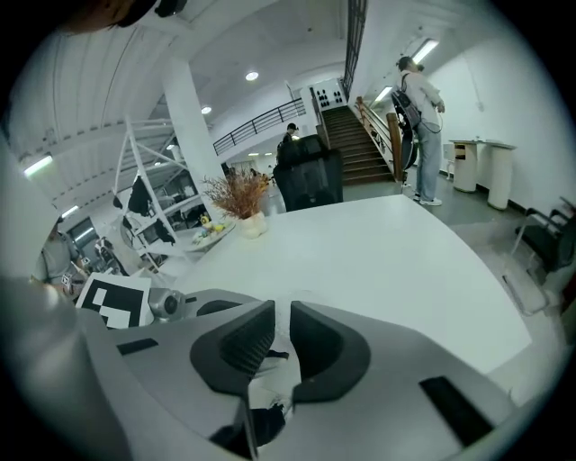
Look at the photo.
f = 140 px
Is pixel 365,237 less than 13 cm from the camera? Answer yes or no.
No.
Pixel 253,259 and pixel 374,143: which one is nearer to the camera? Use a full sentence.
Of pixel 253,259 and pixel 374,143, the camera is closer to pixel 253,259.
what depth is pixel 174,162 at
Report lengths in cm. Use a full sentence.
Pixel 174,162 sits 99.5 cm from the camera.
